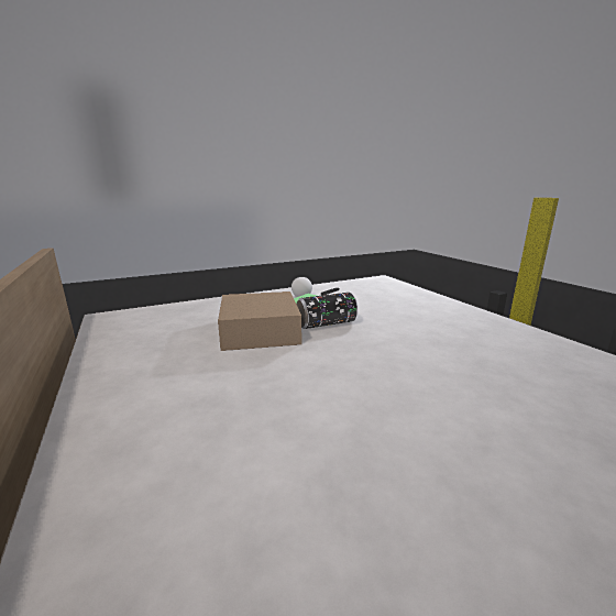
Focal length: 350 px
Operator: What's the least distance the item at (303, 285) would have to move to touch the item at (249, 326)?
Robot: 4.6 in
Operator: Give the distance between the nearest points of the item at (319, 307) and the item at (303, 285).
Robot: 5.5 in
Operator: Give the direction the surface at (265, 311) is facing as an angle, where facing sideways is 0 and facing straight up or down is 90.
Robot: 89 deg
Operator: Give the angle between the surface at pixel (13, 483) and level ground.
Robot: 90 deg
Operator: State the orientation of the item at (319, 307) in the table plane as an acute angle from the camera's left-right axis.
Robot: 22 deg
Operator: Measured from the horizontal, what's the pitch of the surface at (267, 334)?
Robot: 90 deg
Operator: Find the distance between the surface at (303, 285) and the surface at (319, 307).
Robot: 8.2 in
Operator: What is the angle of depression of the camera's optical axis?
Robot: 19 deg
